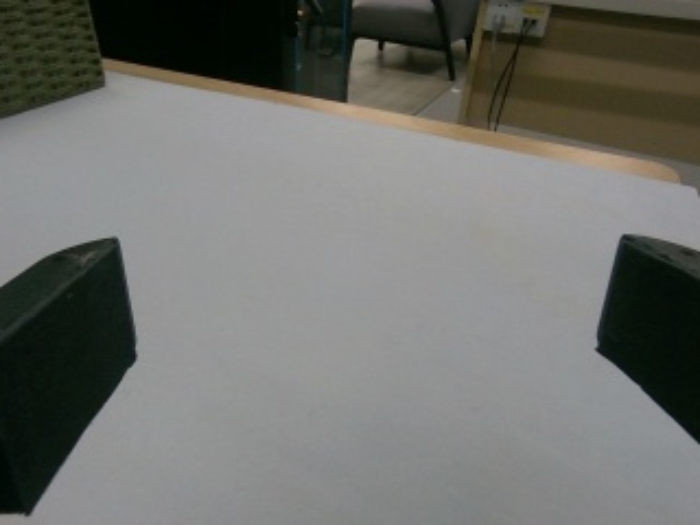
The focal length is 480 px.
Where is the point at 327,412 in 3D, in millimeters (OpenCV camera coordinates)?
(-10, 63, 199)

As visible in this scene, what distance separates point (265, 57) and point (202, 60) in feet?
0.729

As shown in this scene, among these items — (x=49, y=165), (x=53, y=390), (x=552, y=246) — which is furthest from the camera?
(x=49, y=165)

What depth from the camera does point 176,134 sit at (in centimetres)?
43.6

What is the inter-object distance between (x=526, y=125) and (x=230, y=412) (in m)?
1.544

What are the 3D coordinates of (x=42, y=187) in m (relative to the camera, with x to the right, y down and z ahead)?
(-0.227, -0.056, 0.340)

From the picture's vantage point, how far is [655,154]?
143.7 centimetres

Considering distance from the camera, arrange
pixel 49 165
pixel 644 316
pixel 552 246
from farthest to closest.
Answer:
pixel 49 165
pixel 552 246
pixel 644 316

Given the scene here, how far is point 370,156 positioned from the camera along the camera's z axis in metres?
0.416

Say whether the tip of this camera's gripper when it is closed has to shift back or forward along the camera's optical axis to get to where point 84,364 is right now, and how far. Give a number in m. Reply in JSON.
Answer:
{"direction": "back", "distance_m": 0.043}

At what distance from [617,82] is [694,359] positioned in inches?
61.97

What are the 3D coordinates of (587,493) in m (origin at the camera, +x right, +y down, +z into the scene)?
(0.086, 0.084, 0.176)

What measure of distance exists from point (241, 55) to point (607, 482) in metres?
1.631

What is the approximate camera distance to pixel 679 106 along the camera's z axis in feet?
4.444

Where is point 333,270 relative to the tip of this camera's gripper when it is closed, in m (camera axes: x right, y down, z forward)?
(-0.014, -0.002, 0.167)

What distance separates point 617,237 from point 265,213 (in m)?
0.239

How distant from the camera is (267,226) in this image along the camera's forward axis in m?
0.315

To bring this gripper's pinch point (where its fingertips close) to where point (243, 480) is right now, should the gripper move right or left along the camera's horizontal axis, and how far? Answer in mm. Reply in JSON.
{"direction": "left", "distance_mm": 44}

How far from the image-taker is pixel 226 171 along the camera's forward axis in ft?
1.237

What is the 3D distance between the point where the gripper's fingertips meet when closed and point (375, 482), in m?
0.097

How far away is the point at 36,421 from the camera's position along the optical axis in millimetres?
59

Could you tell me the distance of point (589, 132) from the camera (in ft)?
4.830

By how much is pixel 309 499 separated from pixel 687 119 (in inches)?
63.38

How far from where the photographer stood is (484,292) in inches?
10.63

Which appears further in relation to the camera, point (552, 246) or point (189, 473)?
point (552, 246)

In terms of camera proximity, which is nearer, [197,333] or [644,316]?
[644,316]

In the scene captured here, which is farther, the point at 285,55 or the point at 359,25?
the point at 359,25
